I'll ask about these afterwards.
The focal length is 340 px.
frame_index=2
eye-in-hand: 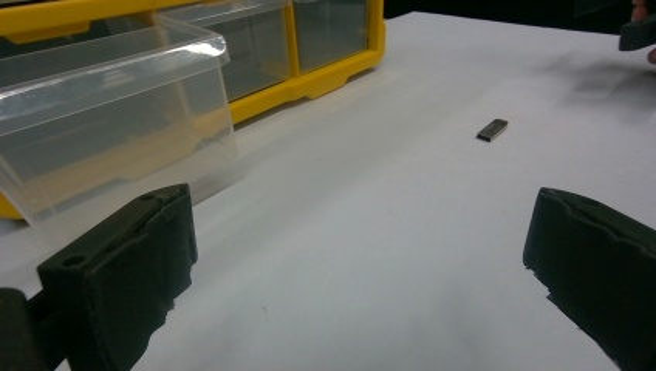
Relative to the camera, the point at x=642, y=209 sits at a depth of 206 millimeters.
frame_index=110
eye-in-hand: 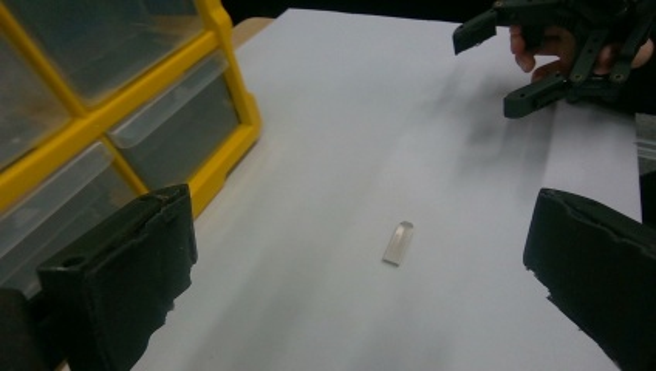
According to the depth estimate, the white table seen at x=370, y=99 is 388 millimeters from the camera.
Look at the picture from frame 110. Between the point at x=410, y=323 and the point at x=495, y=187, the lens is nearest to the point at x=410, y=323.
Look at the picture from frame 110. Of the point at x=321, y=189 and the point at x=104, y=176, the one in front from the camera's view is the point at x=104, y=176.
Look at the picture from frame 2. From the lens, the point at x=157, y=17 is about 223 millimeters away.
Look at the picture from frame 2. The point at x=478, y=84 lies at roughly 371 millimeters from the camera.
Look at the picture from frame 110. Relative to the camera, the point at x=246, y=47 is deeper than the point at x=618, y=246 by 447 millimeters.
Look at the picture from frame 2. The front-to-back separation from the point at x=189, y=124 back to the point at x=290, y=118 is 131 millimeters.
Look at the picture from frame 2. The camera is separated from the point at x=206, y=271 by 186 millimeters.
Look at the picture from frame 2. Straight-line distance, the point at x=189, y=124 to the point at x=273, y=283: 104 millimeters.
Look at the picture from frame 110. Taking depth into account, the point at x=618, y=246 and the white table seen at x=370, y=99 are 342 millimeters apart.
